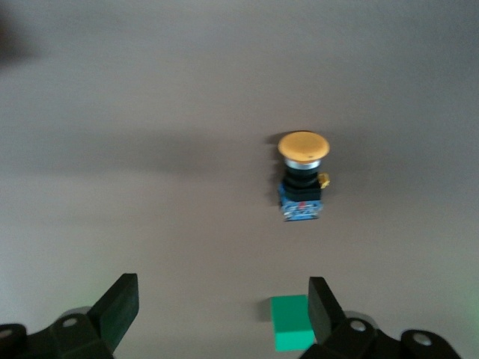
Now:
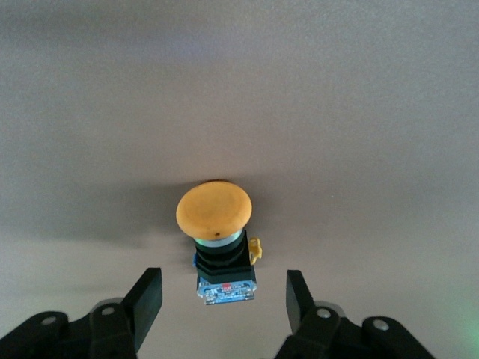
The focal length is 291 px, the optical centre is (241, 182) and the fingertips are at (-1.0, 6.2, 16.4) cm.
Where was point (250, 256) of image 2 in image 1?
[320, 184]
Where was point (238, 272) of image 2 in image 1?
[312, 192]
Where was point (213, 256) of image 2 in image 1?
[299, 177]
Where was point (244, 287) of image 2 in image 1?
[313, 207]
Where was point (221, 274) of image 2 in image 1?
[302, 193]
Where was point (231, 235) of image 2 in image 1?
[314, 162]
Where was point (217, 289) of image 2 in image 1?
[295, 206]
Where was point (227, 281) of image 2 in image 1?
[303, 200]
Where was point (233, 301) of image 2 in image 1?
[303, 219]
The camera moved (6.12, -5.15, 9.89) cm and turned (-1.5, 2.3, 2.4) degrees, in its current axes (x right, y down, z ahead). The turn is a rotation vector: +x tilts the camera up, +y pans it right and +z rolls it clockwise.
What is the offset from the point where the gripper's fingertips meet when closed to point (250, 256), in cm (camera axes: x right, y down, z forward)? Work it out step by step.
Same point in image 1: (320, 184)
Lens distortion: small
With the camera's turn undone = (320, 184) rotated by (1.5, -2.3, -2.4) degrees = (307, 173)
Disparity in y = 173 - 256 = -83 px
Pixels from centre = 173 - 182 = -9 px
Depth = (focal length * move down - pixels from centre * move ahead) / disparity = (291 * (-5.15) - (-9) * 9.89) / (-83) = (-1498.65 - (-89.01)) / (-83) = -1409.64 / (-83) = 17.0 cm
Right of the camera = (x - centre x) * depth / focal length = (250 - 241) * 17.0 / 291 = 0.5 cm
Down from the camera = (y - centre y) * depth / focal length = (256 - 182) * 17.0 / 291 = 4.3 cm
Offset = (right, down, depth) - fingertips = (0.5, 4.3, 17.0) - (-1.0, 6.2, 16.4) = (1.5, -1.9, 0.6) cm
If I closed now, would that point be between the fingertips? maybe
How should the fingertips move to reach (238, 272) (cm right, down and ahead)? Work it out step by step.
Same point in image 1: (312, 192)
Lens distortion: small
With the camera's turn undone = (312, 192) rotated by (1.5, -2.3, -2.4) degrees = (300, 182)
Disparity in y = 182 - 272 = -90 px
Pixels from centre = 182 - 182 = 0 px
Depth = (focal length * move down - pixels from centre * move ahead) / disparity = (291 * (-5.15) - 0 * 9.89) / (-90) = (-1498.65 - 0) / (-90) = -1498.65 / (-90) = 16.7 cm
Right of the camera = (x - centre x) * depth / focal length = (238 - 241) * 16.7 / 291 = -0.2 cm
Down from the camera = (y - centre y) * depth / focal length = (272 - 182) * 16.7 / 291 = 5.2 cm
Offset = (right, down, depth) - fingertips = (-0.2, 5.2, 16.7) - (-1.0, 6.2, 16.4) = (0.8, -1.0, 0.3) cm
If I closed now, would that point be between the fingertips? yes
